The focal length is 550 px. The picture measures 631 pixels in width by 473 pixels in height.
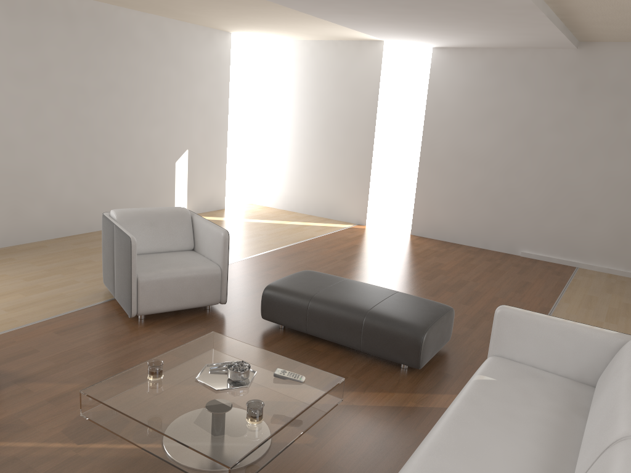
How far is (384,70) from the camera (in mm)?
7607

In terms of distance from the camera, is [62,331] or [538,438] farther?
[62,331]

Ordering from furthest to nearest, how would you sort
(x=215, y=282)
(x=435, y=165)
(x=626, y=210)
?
(x=435, y=165) → (x=626, y=210) → (x=215, y=282)

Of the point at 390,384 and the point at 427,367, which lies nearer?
the point at 390,384

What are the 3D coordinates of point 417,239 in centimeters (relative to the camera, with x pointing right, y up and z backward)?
(138, -5, -740)

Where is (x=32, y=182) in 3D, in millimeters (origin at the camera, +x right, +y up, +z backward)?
(-2978, 568, -5759)

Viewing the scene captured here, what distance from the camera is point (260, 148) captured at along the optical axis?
8811 millimetres

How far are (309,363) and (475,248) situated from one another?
13.8ft

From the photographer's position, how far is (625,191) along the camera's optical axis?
6.22 metres

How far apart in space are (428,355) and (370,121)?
481cm

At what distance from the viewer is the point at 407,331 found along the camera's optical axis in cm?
349

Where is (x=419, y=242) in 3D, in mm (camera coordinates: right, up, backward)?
(1388, -78, -7263)

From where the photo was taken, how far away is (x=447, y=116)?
715 cm

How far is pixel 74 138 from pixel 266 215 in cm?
298

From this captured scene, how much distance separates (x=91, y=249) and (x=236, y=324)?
2475mm

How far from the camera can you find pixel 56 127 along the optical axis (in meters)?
5.88

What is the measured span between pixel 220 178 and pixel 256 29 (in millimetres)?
2233

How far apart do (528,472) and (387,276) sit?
3.63 metres

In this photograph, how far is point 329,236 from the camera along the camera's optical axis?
7217 millimetres

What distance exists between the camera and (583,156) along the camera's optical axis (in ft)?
21.0

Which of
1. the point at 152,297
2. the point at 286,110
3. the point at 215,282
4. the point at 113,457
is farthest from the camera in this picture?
the point at 286,110

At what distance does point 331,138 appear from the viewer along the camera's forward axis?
811 cm

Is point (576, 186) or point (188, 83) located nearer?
point (576, 186)
